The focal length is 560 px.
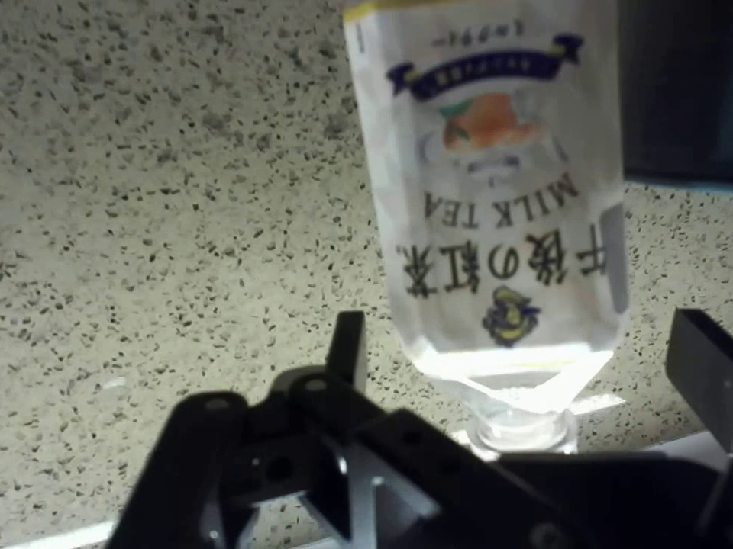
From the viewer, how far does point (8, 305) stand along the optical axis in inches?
9.61

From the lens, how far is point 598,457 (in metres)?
0.093

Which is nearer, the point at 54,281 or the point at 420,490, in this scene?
the point at 420,490

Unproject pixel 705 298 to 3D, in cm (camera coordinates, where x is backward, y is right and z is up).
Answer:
(-30.6, 19.4, -1.4)

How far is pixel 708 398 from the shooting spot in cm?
13.1

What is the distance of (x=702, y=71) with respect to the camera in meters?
0.112

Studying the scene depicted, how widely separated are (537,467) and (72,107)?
0.225 metres

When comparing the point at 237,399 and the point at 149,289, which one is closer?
the point at 237,399

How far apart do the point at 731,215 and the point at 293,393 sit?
0.294 metres

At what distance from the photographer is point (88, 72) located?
231mm

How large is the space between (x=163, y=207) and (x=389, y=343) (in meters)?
0.120

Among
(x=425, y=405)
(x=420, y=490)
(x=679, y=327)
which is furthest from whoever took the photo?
(x=425, y=405)

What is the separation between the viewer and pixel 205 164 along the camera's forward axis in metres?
0.245

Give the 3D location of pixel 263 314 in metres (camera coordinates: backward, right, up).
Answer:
(-0.262, -0.047, -0.018)

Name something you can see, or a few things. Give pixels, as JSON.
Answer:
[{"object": "milk tea bottle", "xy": [495, 184]}]

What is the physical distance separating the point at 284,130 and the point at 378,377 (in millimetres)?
126

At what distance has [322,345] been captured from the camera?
271 mm

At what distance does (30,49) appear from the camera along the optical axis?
0.227 m
